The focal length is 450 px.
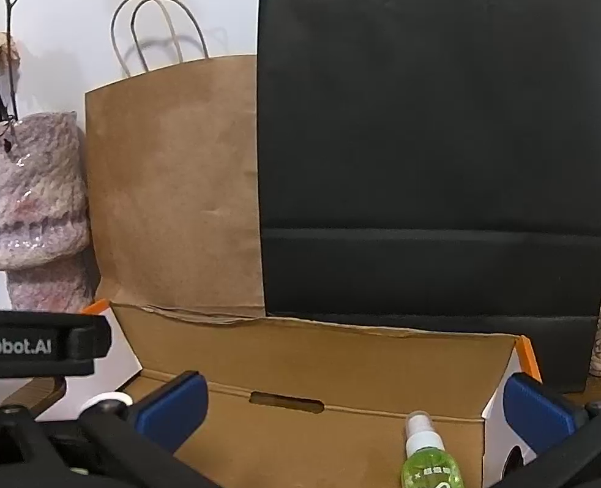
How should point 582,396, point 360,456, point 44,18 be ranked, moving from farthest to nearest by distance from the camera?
point 44,18 > point 582,396 > point 360,456

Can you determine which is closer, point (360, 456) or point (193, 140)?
point (360, 456)

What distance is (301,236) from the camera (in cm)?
32.7

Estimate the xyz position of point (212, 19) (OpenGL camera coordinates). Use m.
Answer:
(-0.094, 0.226, -0.415)

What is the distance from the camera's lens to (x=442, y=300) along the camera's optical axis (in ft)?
1.027

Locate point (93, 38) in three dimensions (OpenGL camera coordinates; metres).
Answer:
(-0.245, 0.237, -0.451)

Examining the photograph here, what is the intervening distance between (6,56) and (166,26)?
23.5cm

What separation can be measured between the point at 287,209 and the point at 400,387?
5.84 inches

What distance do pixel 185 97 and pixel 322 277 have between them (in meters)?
0.201

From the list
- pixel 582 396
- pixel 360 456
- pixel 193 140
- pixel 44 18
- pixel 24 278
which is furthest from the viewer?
pixel 44 18

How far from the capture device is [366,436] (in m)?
0.283

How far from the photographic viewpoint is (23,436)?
6.9 centimetres

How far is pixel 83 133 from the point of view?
1.539 feet

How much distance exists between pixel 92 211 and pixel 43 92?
19.1 cm

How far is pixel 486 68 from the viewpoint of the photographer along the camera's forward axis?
0.270 meters

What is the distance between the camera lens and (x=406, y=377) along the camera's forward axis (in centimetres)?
29.1

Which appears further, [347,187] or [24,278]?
[24,278]

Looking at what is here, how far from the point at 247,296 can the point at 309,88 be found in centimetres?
18.0

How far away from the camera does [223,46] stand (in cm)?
42.0

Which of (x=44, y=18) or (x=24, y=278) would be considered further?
(x=44, y=18)

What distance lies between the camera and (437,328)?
0.317m

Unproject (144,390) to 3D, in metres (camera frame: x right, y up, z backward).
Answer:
(-0.133, -0.119, -0.352)

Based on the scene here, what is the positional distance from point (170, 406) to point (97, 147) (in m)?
0.397
